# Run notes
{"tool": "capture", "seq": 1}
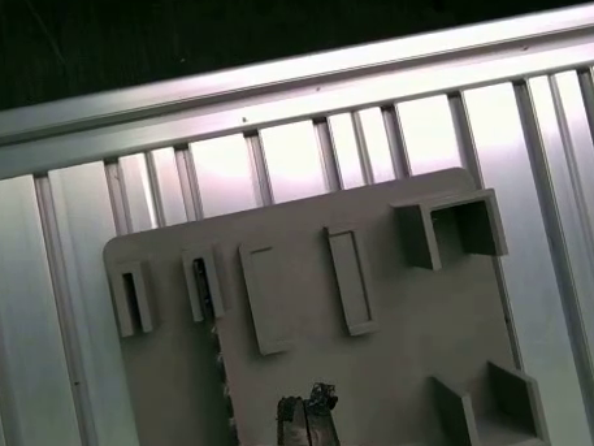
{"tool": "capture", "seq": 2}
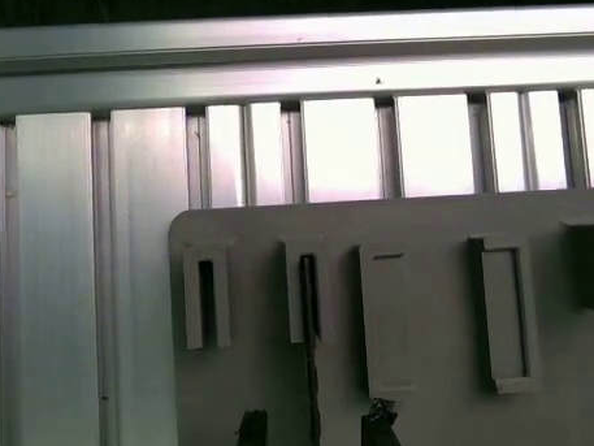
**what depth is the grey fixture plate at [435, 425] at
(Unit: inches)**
Roughly 8.3 inches.

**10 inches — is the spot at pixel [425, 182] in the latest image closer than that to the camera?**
yes

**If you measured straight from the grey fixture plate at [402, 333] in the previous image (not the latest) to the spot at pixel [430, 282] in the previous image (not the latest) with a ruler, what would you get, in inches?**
roughly 1.2 inches

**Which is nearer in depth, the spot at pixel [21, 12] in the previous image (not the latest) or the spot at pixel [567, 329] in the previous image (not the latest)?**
The spot at pixel [567, 329] in the previous image (not the latest) is nearer.

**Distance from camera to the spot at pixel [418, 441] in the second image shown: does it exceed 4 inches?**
yes

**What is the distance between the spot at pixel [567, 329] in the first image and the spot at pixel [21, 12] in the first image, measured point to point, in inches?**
Roughly 44.1 inches.

